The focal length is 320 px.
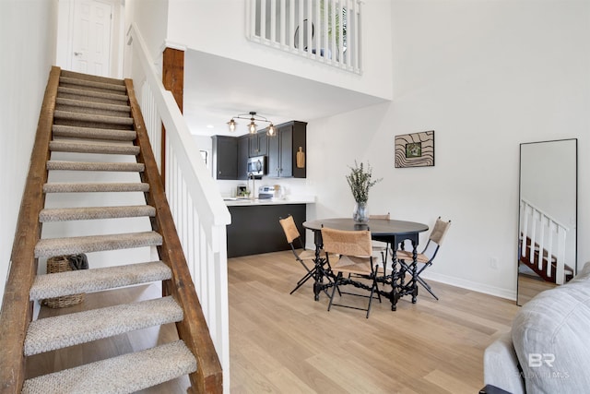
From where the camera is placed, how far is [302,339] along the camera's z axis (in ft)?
7.72

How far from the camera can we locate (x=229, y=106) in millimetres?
4820

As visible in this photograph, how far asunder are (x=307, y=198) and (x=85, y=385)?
470 centimetres

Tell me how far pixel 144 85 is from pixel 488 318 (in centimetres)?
392

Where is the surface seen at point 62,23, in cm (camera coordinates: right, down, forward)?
(-382, -284, 519)

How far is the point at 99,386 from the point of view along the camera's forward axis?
4.36ft

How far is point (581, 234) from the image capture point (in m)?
2.80

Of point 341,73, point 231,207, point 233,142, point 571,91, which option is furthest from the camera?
point 233,142

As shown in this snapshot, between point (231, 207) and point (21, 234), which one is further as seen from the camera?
point (231, 207)

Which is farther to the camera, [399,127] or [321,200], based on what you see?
[321,200]

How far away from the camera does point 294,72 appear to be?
348cm

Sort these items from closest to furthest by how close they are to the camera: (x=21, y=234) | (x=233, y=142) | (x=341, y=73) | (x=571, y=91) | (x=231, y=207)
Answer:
(x=21, y=234) < (x=571, y=91) < (x=341, y=73) < (x=231, y=207) < (x=233, y=142)

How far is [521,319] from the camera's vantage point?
3.25 feet

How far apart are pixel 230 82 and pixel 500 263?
11.9ft

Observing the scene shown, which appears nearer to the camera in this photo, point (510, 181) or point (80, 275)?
point (80, 275)

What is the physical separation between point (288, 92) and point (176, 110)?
220 centimetres

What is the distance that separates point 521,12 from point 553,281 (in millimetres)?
2667

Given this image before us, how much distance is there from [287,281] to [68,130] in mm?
2704

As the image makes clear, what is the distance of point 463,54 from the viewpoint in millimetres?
3635

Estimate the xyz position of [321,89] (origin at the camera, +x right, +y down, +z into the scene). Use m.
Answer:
(0.33, -1.34, 3.97)

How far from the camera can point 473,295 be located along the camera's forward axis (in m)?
3.38

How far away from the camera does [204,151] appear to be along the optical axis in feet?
25.5

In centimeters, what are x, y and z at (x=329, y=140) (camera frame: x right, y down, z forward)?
(59, -96, 541)
